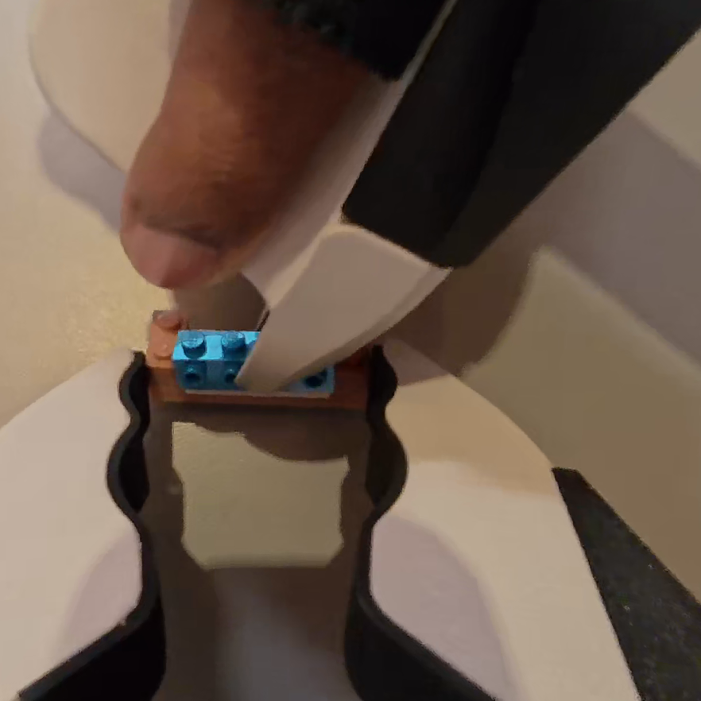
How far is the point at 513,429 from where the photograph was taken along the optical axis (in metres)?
0.104

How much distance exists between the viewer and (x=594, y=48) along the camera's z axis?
0.182 feet

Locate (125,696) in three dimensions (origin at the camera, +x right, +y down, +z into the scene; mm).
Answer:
(-26, 40, 68)

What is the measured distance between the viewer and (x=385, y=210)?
74 mm

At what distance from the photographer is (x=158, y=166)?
7.2 centimetres

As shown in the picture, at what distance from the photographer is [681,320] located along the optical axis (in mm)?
193

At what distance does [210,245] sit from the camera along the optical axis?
0.081 m

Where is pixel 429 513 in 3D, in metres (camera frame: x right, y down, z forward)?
(0.009, 0.022, 0.085)

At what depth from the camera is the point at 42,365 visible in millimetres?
150

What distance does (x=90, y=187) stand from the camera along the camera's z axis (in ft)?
0.528

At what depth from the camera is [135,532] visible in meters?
0.077
